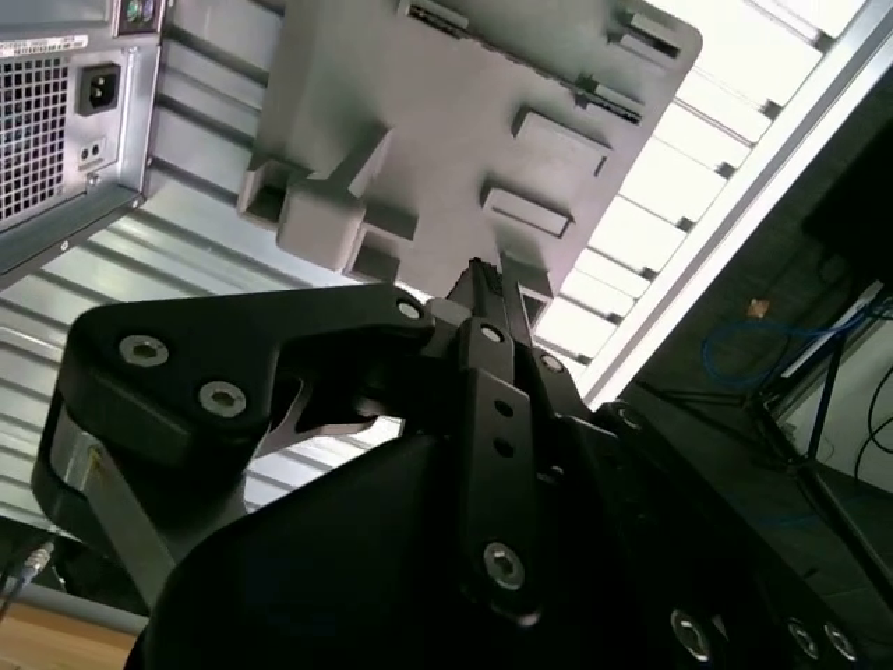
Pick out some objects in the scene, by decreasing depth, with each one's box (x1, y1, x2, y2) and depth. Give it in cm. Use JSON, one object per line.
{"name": "blue cable", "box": [702, 303, 882, 388], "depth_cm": 103.9}
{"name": "metal computer case", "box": [0, 0, 166, 288], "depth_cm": 27.3}

